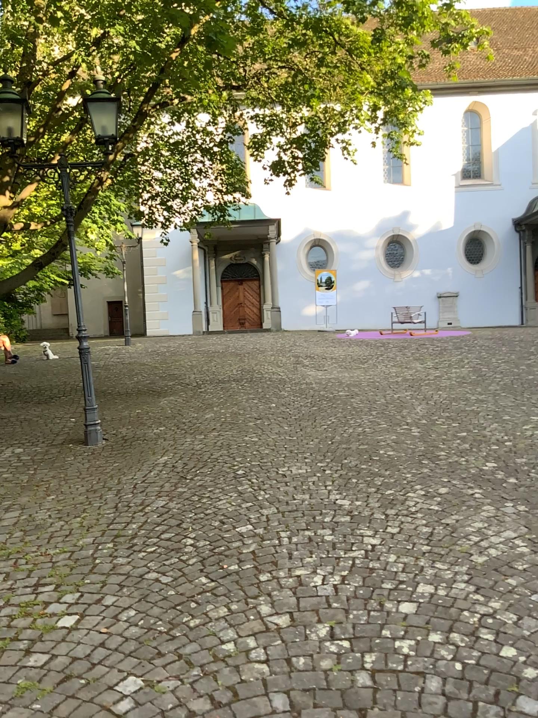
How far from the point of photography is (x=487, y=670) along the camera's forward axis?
1.99 meters

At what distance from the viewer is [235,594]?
8.62 feet

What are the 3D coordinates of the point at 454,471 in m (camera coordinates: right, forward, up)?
(1.30, 4.15, -0.84)

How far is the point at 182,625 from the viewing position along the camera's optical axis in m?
2.42

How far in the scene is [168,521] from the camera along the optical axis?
360cm

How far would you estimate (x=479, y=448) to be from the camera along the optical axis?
183 inches

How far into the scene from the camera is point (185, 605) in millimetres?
2570

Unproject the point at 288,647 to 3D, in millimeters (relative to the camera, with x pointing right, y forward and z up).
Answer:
(77, 2207, -1098)

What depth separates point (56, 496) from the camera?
434 centimetres

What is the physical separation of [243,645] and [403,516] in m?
1.46

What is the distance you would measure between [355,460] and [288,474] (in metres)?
0.60

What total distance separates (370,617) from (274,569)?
1.97 feet

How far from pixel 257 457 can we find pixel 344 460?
717 millimetres

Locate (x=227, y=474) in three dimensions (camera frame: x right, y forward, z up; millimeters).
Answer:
(-307, 4477, -923)

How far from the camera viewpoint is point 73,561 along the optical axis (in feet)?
10.4

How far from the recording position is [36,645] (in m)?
2.35
